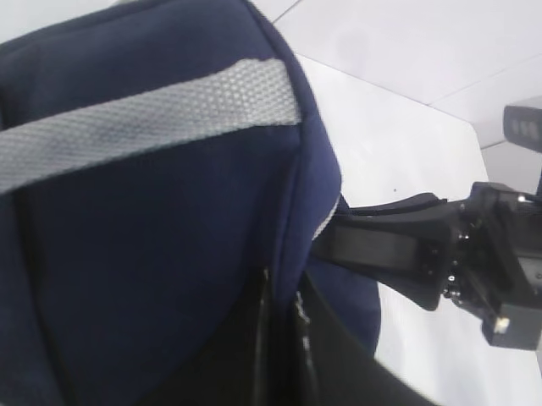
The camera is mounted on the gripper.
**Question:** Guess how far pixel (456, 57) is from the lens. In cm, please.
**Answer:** 59.2 centimeters.

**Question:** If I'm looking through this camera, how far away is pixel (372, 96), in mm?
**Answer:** 625 millimeters.

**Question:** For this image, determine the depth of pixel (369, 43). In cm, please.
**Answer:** 53.3 centimeters.

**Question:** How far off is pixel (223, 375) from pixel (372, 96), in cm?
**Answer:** 60.4 centimeters.

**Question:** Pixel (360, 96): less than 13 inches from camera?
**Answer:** No.

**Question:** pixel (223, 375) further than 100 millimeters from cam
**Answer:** No.

